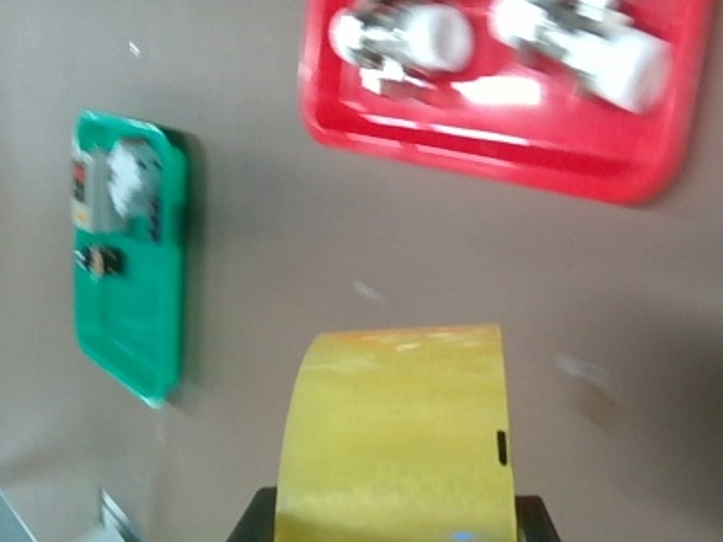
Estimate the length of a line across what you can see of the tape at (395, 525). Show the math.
Real span ≈ 4.7 cm
Edges: (278, 518), (514, 512)
Span in the image = √((514 - 278)² + (518 - 512)²) = 236 px
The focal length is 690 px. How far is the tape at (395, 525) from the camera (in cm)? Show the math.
Depth = focal length · real span / span in the image = 690 · 4.7 / 236 = 13.7 cm
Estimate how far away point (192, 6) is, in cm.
72.7
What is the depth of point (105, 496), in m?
1.032
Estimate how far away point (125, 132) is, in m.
0.807
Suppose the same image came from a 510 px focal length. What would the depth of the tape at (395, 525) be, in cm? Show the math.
Depth = focal length · real span / span in the image = 510 · 4.7 / 236 = 10.2 cm
